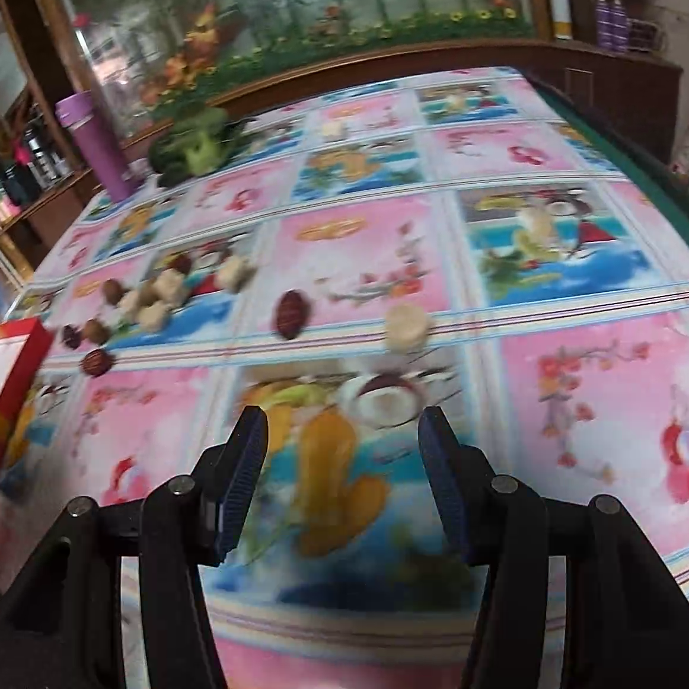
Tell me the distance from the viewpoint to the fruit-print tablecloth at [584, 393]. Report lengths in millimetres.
142 mm.
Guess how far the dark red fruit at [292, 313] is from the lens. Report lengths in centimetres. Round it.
21 cm.
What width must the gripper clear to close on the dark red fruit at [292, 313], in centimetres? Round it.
2 cm.
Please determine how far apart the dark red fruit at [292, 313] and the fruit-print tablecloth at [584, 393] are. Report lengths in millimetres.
163 mm.
